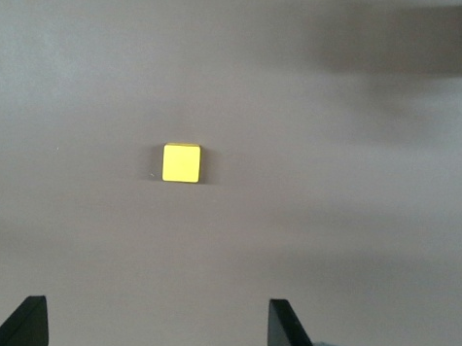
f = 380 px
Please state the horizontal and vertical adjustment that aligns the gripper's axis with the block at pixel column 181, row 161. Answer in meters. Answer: right: 0.007, up: 0.032
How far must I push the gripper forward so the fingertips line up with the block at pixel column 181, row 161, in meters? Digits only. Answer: 0.359
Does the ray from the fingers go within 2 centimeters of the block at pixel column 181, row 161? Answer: nope
